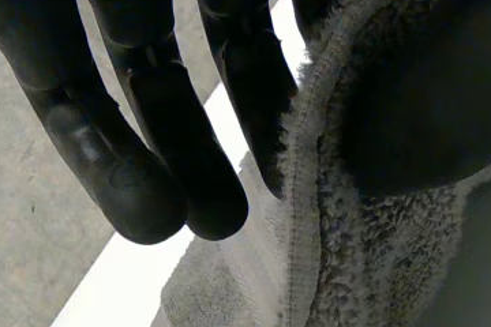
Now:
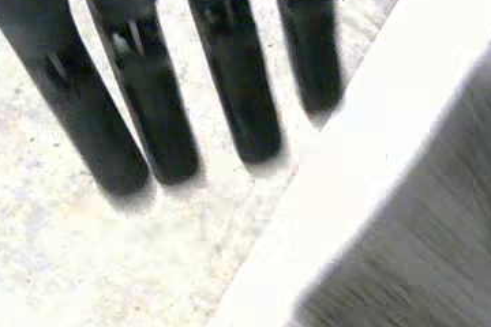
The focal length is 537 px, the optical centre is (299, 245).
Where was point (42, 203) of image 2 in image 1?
out of view
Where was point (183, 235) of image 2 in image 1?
[23, 271]
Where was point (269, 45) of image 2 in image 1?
hidden
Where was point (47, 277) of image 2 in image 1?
out of view
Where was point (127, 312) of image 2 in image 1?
out of view
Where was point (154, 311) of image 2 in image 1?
out of view
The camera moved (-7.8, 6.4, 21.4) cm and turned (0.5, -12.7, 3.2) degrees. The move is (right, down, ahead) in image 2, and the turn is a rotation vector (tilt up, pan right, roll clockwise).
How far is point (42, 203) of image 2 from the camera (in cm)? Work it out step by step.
In image 1: out of view, so can't triangulate
Depth ≈ 47.6 cm
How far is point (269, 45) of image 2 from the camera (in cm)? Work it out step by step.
In image 1: hidden, so can't triangulate
Depth ≈ 52.0 cm
